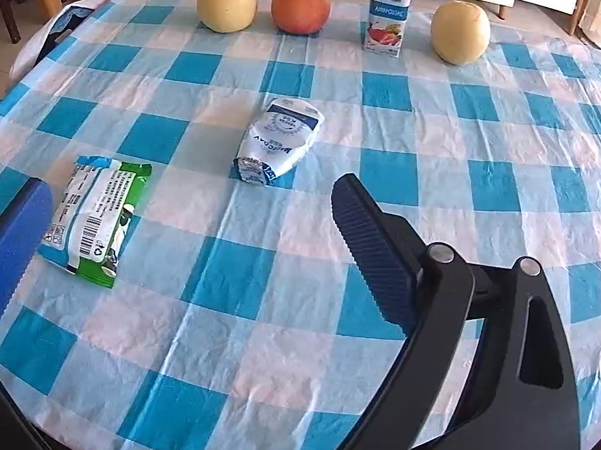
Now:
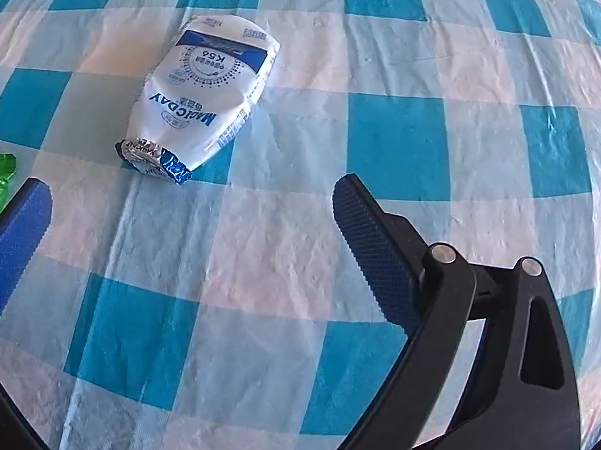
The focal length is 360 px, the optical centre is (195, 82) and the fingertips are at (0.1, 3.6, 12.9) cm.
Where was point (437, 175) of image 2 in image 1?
[411, 193]
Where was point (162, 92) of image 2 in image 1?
[259, 135]
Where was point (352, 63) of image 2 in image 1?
[364, 133]
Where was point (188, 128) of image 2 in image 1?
[277, 154]
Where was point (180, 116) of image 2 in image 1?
[270, 149]
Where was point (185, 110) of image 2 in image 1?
[273, 146]
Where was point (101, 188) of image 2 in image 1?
[215, 189]
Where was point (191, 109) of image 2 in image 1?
[276, 145]
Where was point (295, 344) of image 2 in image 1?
[331, 276]
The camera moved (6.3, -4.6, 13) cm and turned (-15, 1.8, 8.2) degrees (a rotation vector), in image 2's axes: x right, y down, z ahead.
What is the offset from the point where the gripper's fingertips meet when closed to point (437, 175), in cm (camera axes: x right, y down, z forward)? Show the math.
Same point in image 1: (411, 193)
Lens distortion: large, but it mostly cancels out here
With the camera's turn undone = (411, 193) rotated by (15, -1.8, -8.2) degrees = (395, 66)
Parallax in y = 66 − 175 = -109 px
Pixels from centre = 66 − 82 = -16 px
Depth = (focal length × move down − pixels from centre × move ahead) ÷ parallax = (360 × (-4.6) − (-16) × 13) ÷ (-109) = (-1656 − (-208)) ÷ (-109) = -1448 ÷ (-109) = 13.3 cm
Right of the camera ≈ 11.0 cm
Down from the camera ≈ 4.3 cm
Offset = (right, down, depth) − fingertips = (11.0, 4.3, 13.3) − (0.1, 3.6, 12.9) = (10.9, 0.7, 0.4) cm
Would the fingertips close on that exact spot? no
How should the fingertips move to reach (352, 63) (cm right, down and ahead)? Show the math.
Same point in image 1: (364, 133)
Lens distortion: too large to triangulate
Depth by eye ≈ 18.6 cm
Right of the camera ≈ 8.7 cm
Down from the camera ≈ -1.0 cm
Offset = (right, down, depth) − fingertips = (8.7, -1.0, 18.6) − (0.1, 3.6, 12.9) = (8.6, -4.6, 5.7) cm
Would the fingertips close on that exact spot? no
